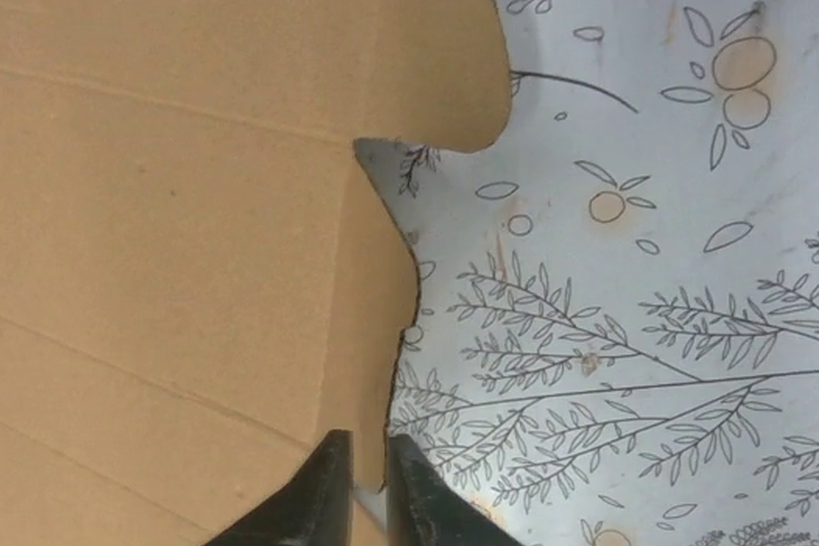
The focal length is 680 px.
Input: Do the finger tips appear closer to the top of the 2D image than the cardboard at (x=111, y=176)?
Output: No.
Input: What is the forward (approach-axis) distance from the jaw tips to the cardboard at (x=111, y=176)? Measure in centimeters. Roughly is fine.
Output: Roughly 11 cm ahead of the tips.
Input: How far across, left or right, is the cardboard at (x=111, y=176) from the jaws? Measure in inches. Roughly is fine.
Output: About 3 in left, I think.
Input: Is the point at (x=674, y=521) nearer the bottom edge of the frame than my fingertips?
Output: Yes.
